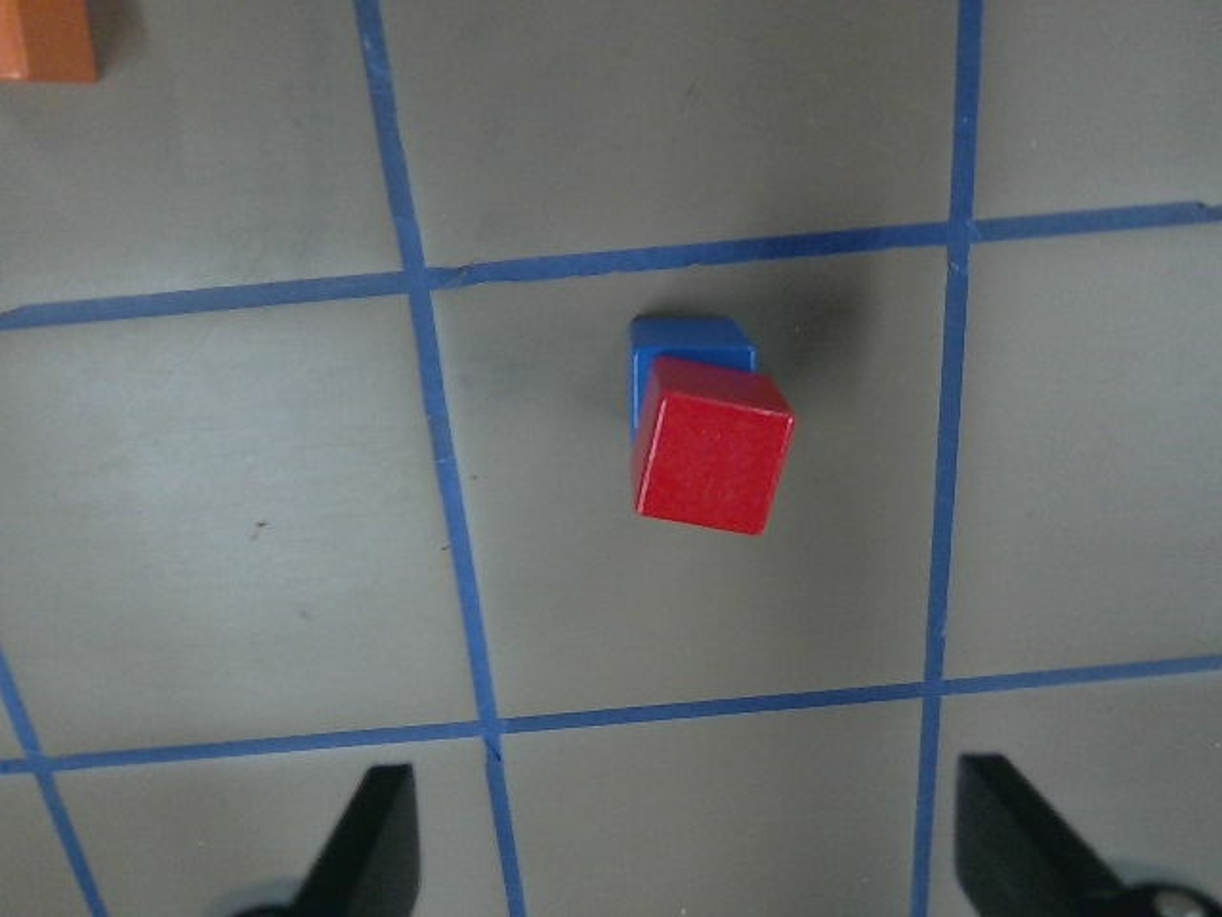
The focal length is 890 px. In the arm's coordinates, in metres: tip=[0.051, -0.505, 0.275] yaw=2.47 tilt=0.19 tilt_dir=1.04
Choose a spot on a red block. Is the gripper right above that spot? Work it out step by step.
Red block: pixel (711, 447)
Spot straight below the gripper: (634, 476)
Offset right in the picture ≈ 0.027 m
Offset up in the picture ≈ 0.011 m
Picture right, in the arm's axes = (cos(yaw), sin(yaw)) = (cos(2.47), sin(2.47)) = (-0.783, 0.622)
Picture up, in the arm's axes = (-sin(yaw), cos(yaw)) = (-0.622, -0.783)
Move = offset right · picture right + offset up · picture up = 0.027 · (-0.783, 0.622) + 0.011 · (-0.622, -0.783) = (-0.028, 0.008) m
Target = tip + move = (0.051, -0.505) + (-0.028, 0.008) = (0.023, -0.497) m
Length of the move = √((-0.028)² + 0.008²) = 0.029 m
Lined up (within 0.02 m)? 0.029 ≥ 0.02, so no
